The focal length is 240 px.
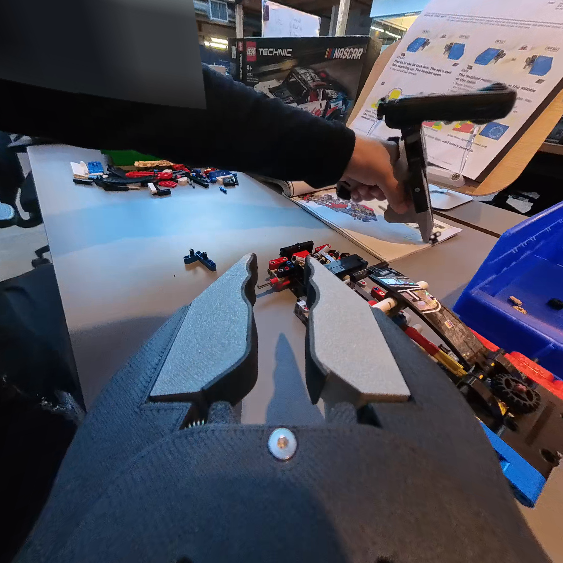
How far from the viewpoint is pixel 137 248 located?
308 millimetres

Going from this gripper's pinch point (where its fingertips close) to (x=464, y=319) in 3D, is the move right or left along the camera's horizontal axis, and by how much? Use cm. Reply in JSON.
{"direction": "right", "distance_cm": 16.9}

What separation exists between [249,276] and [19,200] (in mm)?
1391

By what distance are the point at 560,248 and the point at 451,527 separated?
1.597 ft

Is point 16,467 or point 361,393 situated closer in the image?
point 361,393

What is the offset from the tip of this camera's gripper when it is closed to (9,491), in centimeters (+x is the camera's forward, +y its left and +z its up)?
(0.1, 17.7, -15.1)

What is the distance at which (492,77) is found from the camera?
15.53 inches

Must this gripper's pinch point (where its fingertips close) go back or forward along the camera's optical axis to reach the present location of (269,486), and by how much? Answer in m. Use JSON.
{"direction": "back", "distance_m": 0.109}

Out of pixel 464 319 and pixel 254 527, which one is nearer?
pixel 254 527

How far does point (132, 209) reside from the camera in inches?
15.40

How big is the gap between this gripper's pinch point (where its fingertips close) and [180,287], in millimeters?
154

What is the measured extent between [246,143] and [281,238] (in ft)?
0.431

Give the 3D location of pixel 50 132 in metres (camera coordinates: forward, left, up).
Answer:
(0.229, 0.224, 0.145)

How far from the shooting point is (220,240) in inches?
13.38

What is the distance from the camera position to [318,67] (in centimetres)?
57.6

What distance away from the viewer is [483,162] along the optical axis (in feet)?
1.303

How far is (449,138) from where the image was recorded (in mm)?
426

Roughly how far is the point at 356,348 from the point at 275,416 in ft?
0.391

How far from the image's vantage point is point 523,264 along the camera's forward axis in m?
0.302

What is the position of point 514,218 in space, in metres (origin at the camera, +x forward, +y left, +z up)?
(0.481, -0.474, 0.128)

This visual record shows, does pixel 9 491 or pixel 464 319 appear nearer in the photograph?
pixel 9 491

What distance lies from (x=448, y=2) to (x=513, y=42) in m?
0.159

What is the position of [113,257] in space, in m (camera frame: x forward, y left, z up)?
(0.290, 0.206, 0.029)

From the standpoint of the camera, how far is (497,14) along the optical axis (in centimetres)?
39.8

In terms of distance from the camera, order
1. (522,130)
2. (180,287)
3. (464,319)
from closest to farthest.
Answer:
(464,319), (180,287), (522,130)

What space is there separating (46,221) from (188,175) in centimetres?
26.1

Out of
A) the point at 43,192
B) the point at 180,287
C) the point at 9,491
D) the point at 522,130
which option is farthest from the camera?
the point at 43,192
